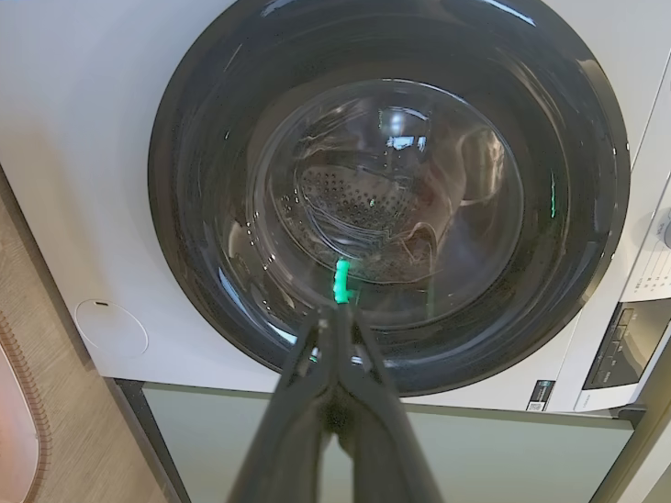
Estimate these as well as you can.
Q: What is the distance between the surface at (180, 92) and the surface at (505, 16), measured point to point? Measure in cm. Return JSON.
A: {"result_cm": 28.2}
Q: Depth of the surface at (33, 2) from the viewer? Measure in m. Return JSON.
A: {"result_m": 0.422}
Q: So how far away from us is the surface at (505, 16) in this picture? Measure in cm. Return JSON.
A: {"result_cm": 33.6}
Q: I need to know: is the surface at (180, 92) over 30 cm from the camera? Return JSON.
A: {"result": true}
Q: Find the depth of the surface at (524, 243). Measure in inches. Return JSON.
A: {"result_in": 18.1}
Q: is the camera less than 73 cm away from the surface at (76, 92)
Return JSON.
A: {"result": true}
